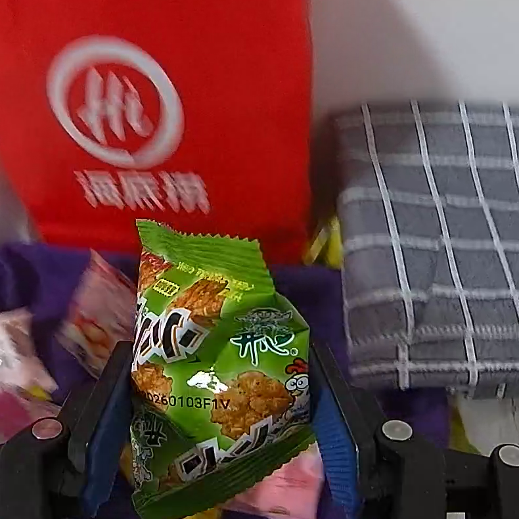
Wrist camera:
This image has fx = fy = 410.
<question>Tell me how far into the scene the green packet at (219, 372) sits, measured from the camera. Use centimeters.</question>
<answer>9.4 centimetres</answer>
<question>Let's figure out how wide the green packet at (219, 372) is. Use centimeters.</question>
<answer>4.4 centimetres</answer>
